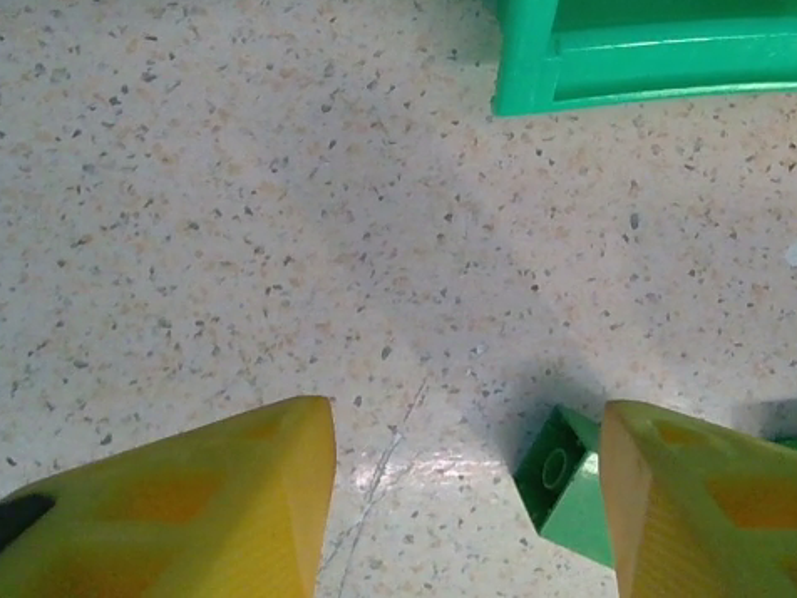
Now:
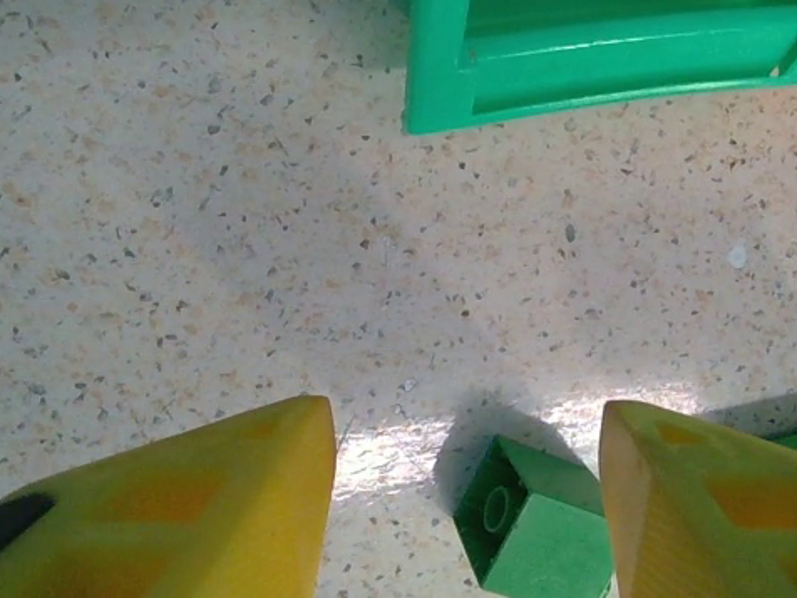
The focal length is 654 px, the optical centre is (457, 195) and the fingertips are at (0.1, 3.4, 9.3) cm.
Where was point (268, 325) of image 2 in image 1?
[360, 284]
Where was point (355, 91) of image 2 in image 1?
[449, 81]
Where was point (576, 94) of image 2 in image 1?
[647, 87]
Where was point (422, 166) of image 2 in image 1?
[503, 151]
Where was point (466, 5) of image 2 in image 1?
[556, 0]
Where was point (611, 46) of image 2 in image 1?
[680, 44]
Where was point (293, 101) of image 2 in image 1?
[395, 87]
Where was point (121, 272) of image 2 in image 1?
[240, 227]
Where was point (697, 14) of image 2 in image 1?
[760, 19]
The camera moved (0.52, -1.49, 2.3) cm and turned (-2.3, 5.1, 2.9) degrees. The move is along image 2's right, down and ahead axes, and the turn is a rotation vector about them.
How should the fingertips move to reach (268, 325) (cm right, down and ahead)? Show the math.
Match in image 1: (360, 284)
Lens distortion: small
Without the rotation = (360, 284) rotated by (2.3, -5.1, -2.9) degrees = (304, 265)
Disparity in y = 265 - 325 = -60 px
Pixels from centre = 265 - 195 = 70 px
Depth = (focal length * move down - pixels from centre * move ahead) / disparity = (654 * (-1.49) - 70 * 2.3) / (-60) = (-974.46 - 161) / (-60) = -1135.46 / (-60) = 18.9 cm
Right of the camera = (x - centre x) * depth / focal length = (268 - 457) * 18.9 / 654 = -5.5 cm
Down from the camera = (y - centre y) * depth / focal length = (325 - 195) * 18.9 / 654 = 3.8 cm
From the fingertips = (right, down, depth) - fingertips = (-5.5, 3.8, 18.9) - (0.1, 3.4, 9.3) = (-5.6, 0.4, 9.6) cm
Between the fingers? no
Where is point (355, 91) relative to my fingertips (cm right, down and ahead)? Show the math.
Match in image 1: (449, 81)
Lens distortion: small
Without the rotation = (449, 81) rotated by (2.3, -5.1, -2.9) degrees = (384, 55)
Disparity in y = 55 - 91 = -36 px
Pixels from centre = 55 - 195 = -140 px
Depth = (focal length * move down - pixels from centre * move ahead) / disparity = (654 * (-1.49) - (-140) * 2.3) / (-36) = (-974.46 - (-322)) / (-36) = -652.46 / (-36) = 18.1 cm
Right of the camera = (x - centre x) * depth / focal length = (355 - 457) * 18.1 / 654 = -2.8 cm
Down from the camera = (y - centre y) * depth / focal length = (91 - 195) * 18.1 / 654 = -2.9 cm
From the fingertips = (right, down, depth) - fingertips = (-2.8, -2.9, 18.1) - (0.1, 3.4, 9.3) = (-2.9, -6.3, 8.8) cm
Between the fingers? no
